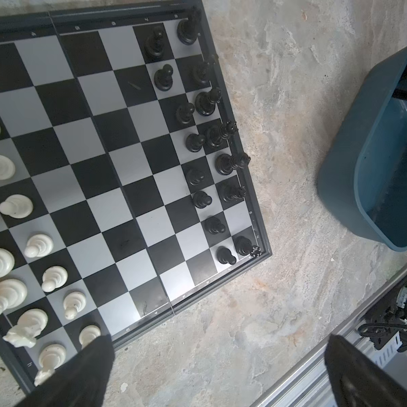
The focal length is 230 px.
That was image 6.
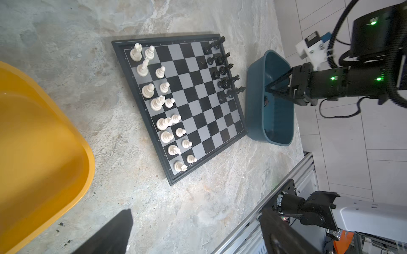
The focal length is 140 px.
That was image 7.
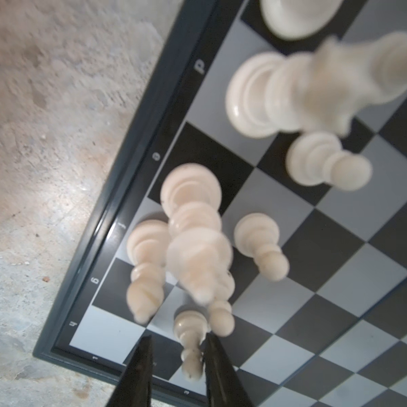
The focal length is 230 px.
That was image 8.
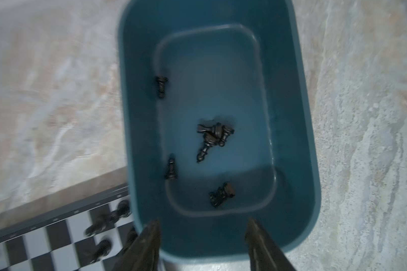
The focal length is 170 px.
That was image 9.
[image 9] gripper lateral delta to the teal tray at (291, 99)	83 mm to the right.
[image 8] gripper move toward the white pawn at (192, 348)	7 mm to the right, 1 mm up and 0 mm back.
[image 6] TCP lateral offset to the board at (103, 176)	94 mm to the left.
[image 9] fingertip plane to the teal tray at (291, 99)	88 mm.
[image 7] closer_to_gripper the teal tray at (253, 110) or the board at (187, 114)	The board.
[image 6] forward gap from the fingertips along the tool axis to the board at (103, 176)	122 mm.
